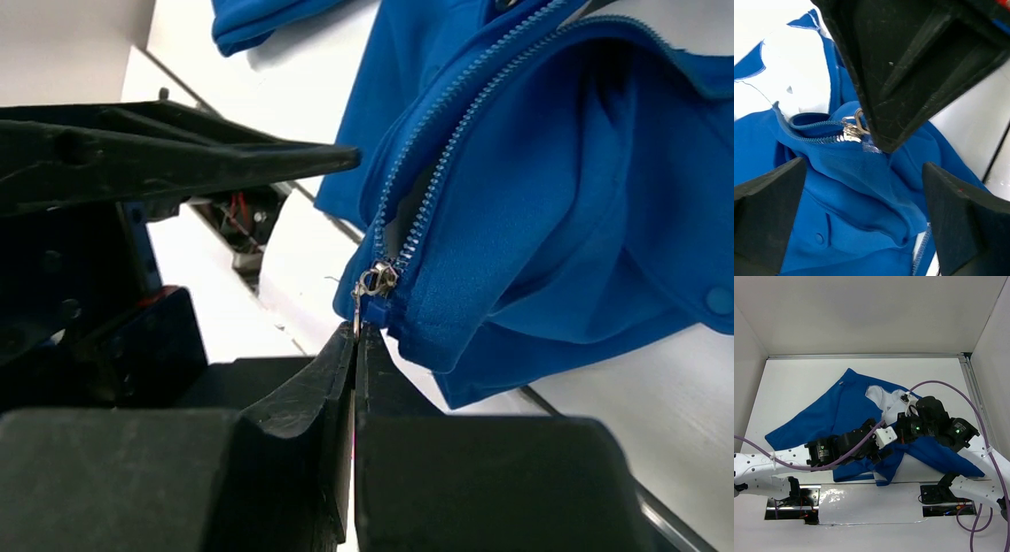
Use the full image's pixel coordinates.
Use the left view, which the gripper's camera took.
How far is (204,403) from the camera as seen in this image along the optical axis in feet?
0.550

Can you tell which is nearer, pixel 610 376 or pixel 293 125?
pixel 610 376

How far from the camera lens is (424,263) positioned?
151 mm

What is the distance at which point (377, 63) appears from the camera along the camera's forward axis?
1.234 feet

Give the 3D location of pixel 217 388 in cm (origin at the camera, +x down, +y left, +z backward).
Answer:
(4.5, 6.2, -17.5)

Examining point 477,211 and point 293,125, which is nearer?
point 477,211

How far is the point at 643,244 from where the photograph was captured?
0.240m

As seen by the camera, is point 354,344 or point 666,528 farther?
point 666,528

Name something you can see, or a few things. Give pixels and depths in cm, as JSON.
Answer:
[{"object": "zipper teeth", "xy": [459, 127], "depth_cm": 14.6}]

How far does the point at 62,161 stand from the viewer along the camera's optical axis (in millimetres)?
107

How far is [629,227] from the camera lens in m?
0.241

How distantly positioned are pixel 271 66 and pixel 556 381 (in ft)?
1.373

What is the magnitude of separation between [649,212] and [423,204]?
15.7 cm

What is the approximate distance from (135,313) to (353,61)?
0.331 meters

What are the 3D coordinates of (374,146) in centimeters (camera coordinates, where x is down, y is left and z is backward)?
(-10.9, 0.2, -39.1)

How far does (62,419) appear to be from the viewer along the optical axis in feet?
0.110

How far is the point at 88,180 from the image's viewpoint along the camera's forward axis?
0.110 m

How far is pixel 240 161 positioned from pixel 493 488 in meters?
0.118
